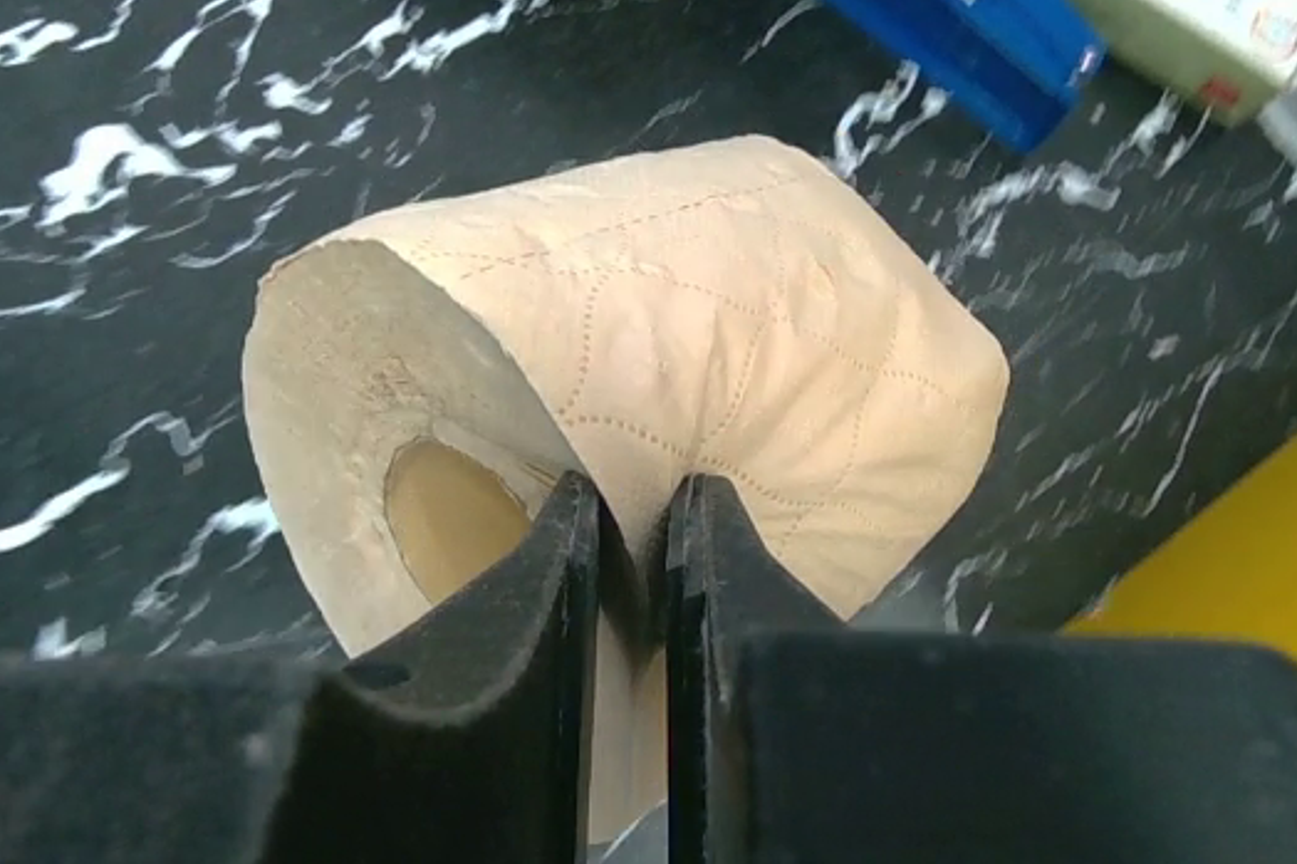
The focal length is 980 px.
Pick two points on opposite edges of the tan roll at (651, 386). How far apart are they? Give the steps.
Physical size ≈ 14.2 cm
Edge pixels: (249, 417), (1004, 360)
Apparent size = √((1004 − 249)² + (417 − 360)²) = 757 px
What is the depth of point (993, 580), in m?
0.302
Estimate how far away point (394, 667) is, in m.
0.075
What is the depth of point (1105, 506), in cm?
31.1
